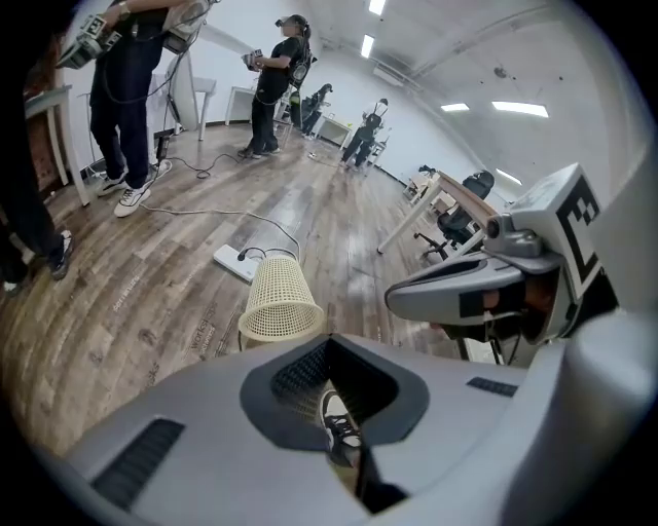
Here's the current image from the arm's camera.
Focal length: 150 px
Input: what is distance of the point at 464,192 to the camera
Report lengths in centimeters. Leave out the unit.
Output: 60.7
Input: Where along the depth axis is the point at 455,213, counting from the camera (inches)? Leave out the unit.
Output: 55.3
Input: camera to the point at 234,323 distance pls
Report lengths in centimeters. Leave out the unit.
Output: 51.1
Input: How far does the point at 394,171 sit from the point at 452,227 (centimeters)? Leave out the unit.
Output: 461.3
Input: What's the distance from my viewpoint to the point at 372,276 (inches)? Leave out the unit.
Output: 40.4
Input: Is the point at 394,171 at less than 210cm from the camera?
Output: No
